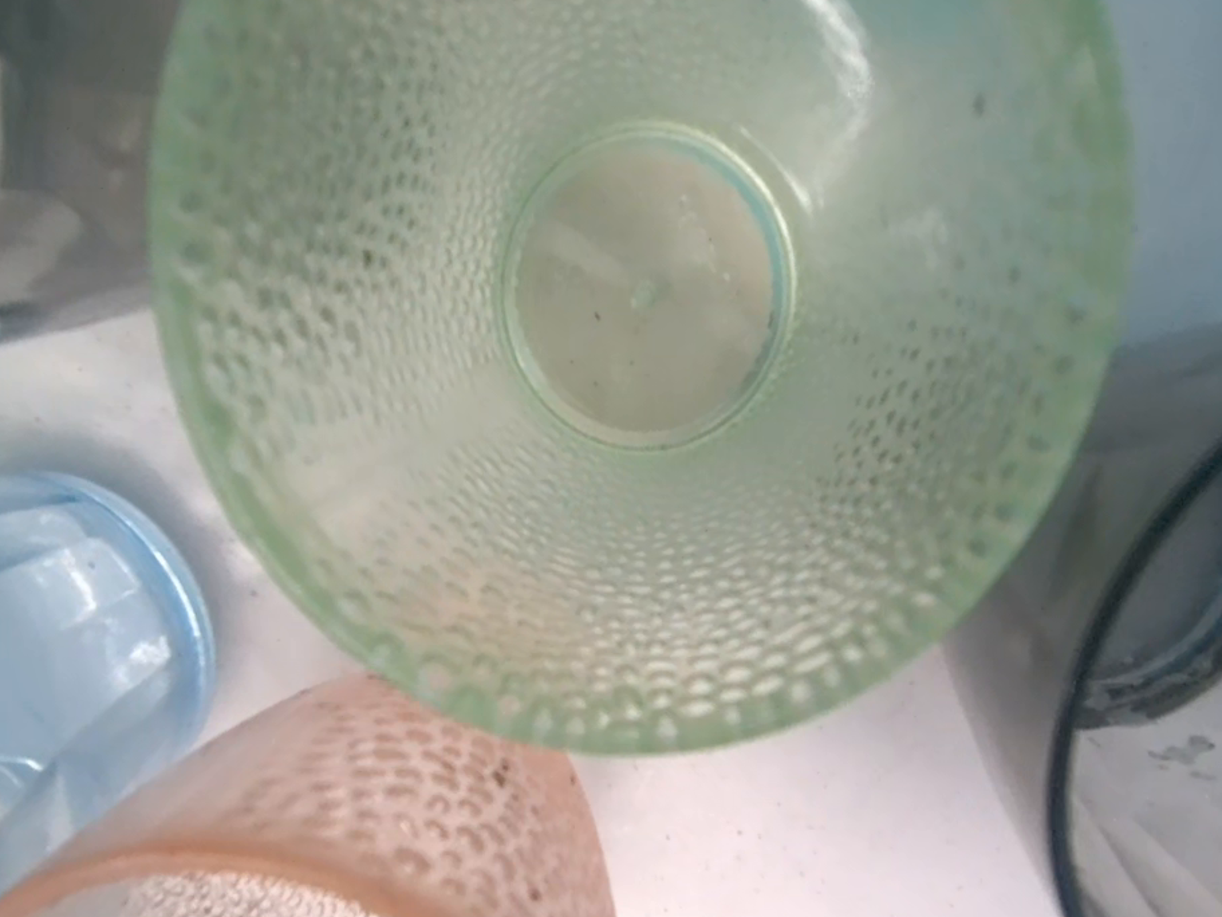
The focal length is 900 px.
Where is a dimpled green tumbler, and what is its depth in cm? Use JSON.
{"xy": [647, 216], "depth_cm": 14.2}
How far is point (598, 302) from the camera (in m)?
0.146
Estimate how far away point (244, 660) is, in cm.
16.6
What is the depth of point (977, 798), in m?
0.164
